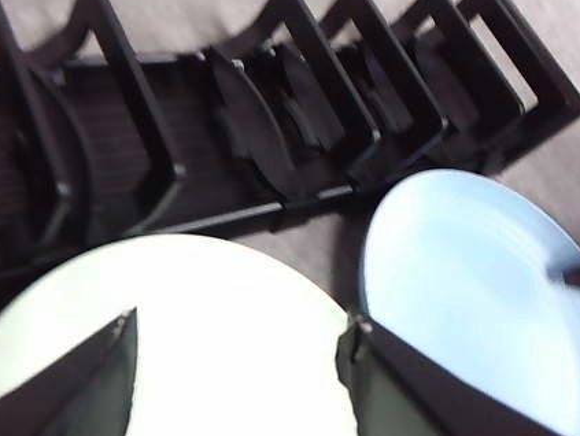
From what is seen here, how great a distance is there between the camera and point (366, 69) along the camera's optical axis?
0.393 metres

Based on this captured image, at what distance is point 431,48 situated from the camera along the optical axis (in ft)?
1.445

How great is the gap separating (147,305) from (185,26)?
0.652 ft

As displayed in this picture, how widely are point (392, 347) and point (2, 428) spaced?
0.211ft

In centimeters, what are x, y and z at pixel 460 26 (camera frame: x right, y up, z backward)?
(10.7, 12.1, -40.1)

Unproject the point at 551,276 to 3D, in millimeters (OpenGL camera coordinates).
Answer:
(175, -39, -435)

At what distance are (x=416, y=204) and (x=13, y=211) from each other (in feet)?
0.769

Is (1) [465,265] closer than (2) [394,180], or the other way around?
(2) [394,180]

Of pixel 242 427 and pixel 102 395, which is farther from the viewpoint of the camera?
pixel 242 427

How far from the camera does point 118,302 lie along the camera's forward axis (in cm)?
26.7

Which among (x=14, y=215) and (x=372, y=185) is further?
(x=372, y=185)

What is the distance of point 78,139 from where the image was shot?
0.828 ft

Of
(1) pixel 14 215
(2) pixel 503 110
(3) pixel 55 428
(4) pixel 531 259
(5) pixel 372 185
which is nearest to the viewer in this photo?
(3) pixel 55 428

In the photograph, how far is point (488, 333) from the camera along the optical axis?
1.258 ft

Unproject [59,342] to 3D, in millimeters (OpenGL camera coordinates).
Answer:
(-92, -50, -245)

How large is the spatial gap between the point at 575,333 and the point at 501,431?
371 mm

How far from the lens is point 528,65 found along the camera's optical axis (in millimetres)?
425

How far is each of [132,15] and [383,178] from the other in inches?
7.16

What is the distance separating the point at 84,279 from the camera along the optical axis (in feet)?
0.831

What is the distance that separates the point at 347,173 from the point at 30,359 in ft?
0.564

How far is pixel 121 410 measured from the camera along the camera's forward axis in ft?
0.373

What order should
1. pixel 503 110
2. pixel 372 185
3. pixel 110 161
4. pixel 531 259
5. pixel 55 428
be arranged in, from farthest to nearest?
pixel 531 259
pixel 503 110
pixel 372 185
pixel 110 161
pixel 55 428

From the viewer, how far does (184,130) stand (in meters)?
0.341
